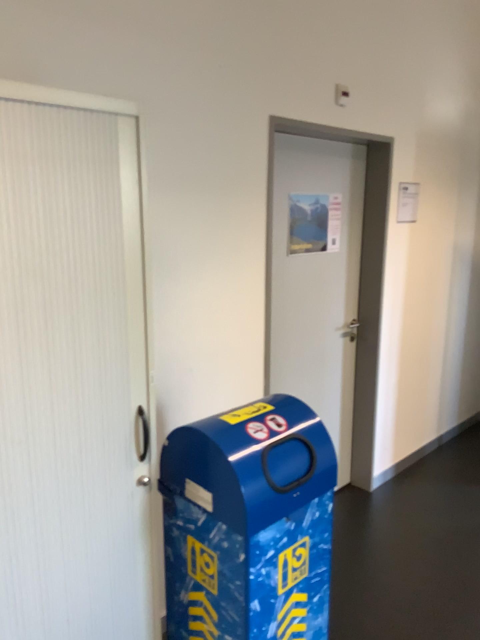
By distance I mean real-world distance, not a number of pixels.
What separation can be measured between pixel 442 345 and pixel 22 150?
3.17 m

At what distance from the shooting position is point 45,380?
1151 millimetres

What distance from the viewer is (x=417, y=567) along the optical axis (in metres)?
2.45

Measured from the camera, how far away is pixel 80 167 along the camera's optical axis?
1135 millimetres

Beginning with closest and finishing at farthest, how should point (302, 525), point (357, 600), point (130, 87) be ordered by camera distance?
point (302, 525)
point (130, 87)
point (357, 600)

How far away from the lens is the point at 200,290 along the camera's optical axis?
200 centimetres

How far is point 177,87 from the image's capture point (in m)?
1.78

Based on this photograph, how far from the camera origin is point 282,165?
2.39 meters

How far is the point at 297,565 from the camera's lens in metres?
1.50

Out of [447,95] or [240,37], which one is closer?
[240,37]

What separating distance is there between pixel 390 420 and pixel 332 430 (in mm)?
418

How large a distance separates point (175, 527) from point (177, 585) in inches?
6.3

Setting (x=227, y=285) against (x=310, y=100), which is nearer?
(x=227, y=285)

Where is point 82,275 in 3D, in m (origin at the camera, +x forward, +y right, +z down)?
(1.17, -0.35, -0.08)

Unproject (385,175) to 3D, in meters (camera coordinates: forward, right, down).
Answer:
(2.83, 0.79, -0.74)

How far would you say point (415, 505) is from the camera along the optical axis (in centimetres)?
297

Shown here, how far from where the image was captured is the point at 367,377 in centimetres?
311

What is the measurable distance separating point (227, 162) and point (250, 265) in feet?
1.40

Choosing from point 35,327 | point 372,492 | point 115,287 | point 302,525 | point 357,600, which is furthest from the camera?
point 372,492

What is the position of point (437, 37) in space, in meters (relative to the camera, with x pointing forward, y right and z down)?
(2.97, 1.12, -1.56)

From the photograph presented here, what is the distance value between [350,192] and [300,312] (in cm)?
73

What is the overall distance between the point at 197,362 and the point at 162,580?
775 mm

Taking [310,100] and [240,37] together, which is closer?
[240,37]
